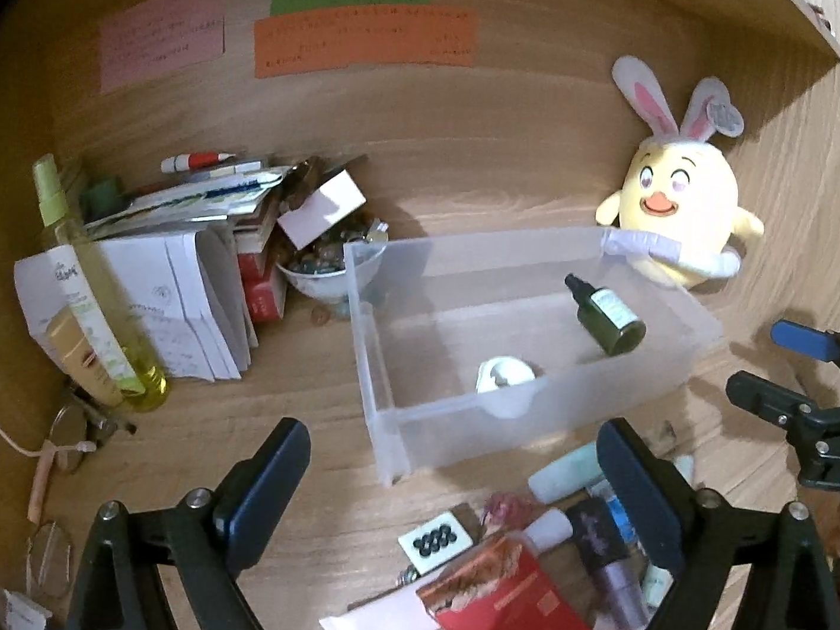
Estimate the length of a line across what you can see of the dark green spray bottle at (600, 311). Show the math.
Actual span ≈ 4.0 cm
Edges: (584, 328), (617, 295)
Apparent span = sqrt((617 - 584)^2 + (328 - 295)^2) = 47 px
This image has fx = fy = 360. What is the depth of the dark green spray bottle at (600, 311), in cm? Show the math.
Distance from the camera = focal length * actual span / apparent span = 360 * 4.0 / 47 = 30.6 cm
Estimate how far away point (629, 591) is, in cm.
13.3
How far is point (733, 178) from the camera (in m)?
0.294
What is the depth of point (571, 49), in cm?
30.1
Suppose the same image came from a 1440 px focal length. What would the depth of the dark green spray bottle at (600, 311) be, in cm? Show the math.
Distance from the camera = focal length * actual span / apparent span = 1440 * 4.0 / 47 = 122.6 cm
